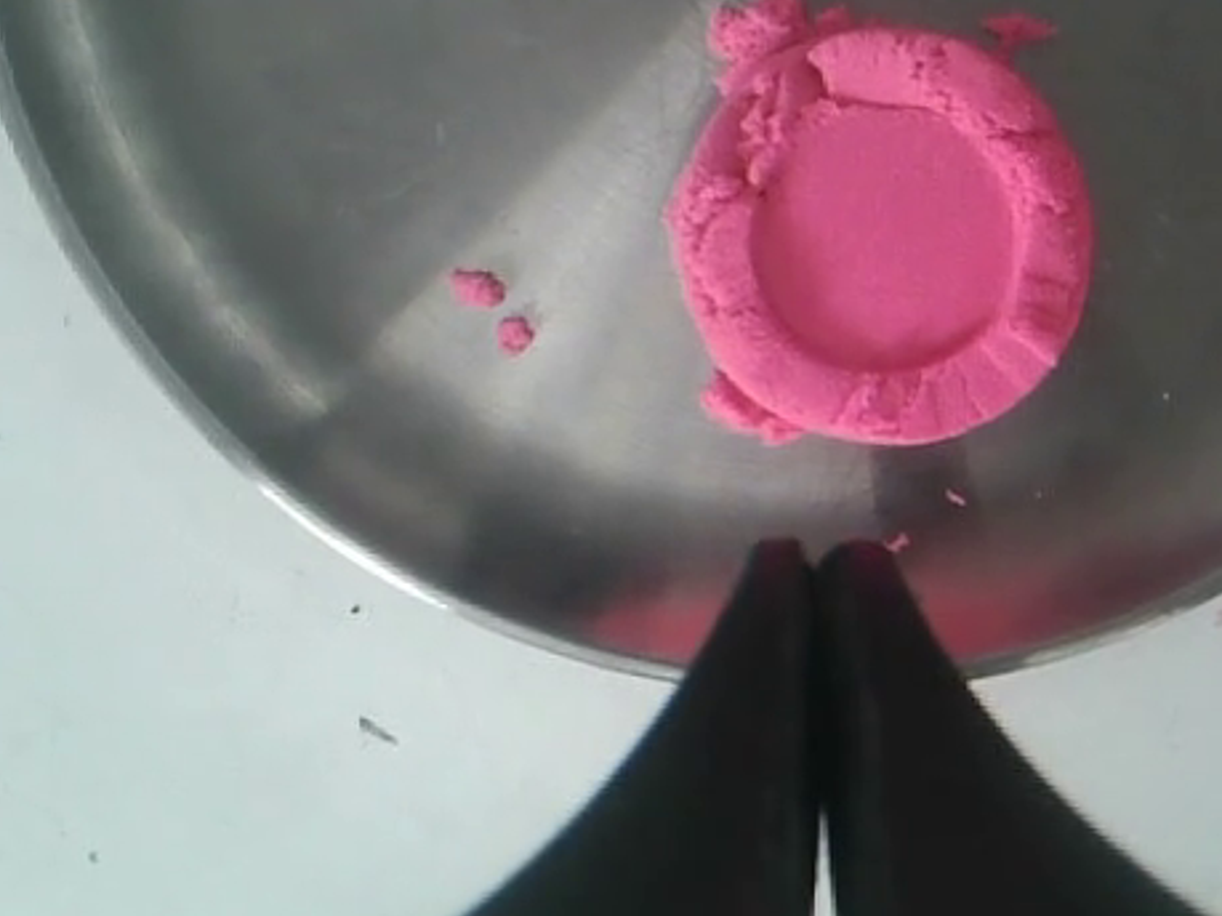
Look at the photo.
**With 12 o'clock as straight ahead, which is closer to the direction of the pink dough for a viewer at the camera looking where it looks: 9 o'clock or 3 o'clock?**
3 o'clock

**Suppose a camera move to centre the pink dough is too large. Which side of centre will the pink dough end up on, right or left?**
Left

